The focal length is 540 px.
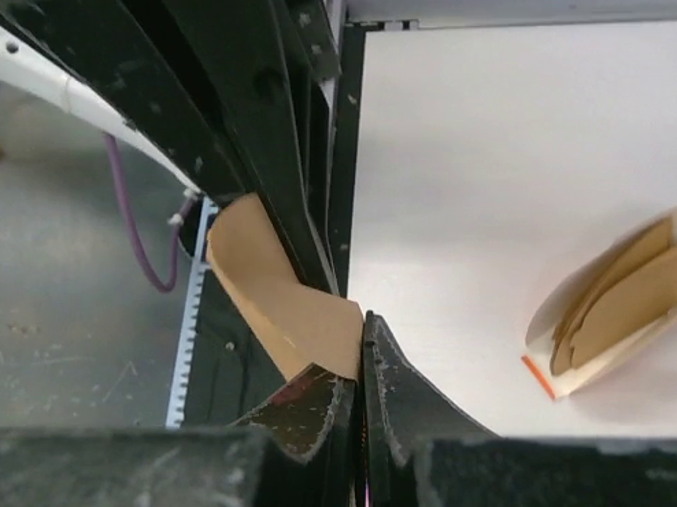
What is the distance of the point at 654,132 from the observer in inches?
20.32

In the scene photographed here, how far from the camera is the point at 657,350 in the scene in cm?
44.5

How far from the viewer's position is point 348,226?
0.539 metres

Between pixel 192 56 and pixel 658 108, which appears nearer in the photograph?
pixel 192 56

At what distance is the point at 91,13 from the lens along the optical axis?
0.110m

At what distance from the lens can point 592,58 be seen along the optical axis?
55.8 centimetres

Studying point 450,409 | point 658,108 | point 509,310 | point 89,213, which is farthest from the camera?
point 89,213

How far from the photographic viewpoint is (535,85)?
1.833 ft

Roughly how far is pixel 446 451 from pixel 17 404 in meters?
0.598

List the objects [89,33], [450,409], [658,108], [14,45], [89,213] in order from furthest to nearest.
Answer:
[89,213] → [658,108] → [14,45] → [89,33] → [450,409]

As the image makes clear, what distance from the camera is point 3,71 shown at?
0.380 m

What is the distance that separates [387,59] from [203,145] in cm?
51.0

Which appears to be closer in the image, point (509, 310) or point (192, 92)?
point (192, 92)

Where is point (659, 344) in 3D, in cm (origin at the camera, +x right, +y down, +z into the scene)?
(28.0, 8.0, 44.6)

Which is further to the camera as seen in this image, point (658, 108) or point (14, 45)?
point (658, 108)

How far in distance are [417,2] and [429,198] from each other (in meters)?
0.270

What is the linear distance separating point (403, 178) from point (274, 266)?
413 mm

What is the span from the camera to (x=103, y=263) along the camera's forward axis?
0.567m

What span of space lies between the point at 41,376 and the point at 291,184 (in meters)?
0.489

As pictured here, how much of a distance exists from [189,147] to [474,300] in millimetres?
392

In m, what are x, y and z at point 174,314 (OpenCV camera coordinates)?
(-0.158, 0.059, 0.533)

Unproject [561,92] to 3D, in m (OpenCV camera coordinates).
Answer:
(0.236, -0.170, 0.550)

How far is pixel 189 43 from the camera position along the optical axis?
121 millimetres
